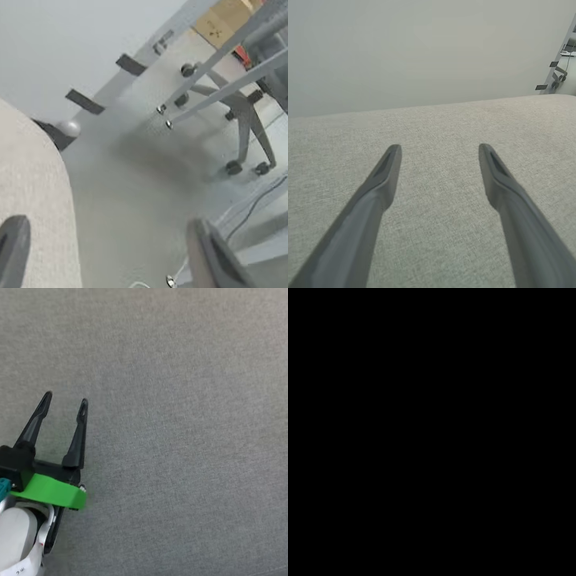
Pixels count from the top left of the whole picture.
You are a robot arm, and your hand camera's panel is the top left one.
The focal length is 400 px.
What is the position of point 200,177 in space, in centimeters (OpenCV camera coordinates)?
(23.4, 14.5, 169.1)

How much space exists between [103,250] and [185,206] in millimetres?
505

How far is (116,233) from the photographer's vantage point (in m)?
1.092

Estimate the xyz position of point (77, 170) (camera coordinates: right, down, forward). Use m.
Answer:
(-0.193, 0.077, 1.125)

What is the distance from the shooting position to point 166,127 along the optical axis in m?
1.739

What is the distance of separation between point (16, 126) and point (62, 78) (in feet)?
0.755

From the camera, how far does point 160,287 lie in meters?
1.085

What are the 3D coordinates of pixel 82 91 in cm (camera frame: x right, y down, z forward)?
(-9.8, -8.1, 62.4)

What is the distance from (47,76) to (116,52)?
0.355ft

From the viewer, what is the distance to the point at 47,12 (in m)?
0.519

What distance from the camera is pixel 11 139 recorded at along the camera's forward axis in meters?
0.360

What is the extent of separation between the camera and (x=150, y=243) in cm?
118.2

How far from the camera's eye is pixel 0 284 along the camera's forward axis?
0.077 metres

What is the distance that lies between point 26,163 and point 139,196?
3.111 feet

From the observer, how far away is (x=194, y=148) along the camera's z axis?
1816 mm

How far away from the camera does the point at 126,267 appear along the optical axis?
103.8 cm

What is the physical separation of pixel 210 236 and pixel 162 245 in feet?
3.798
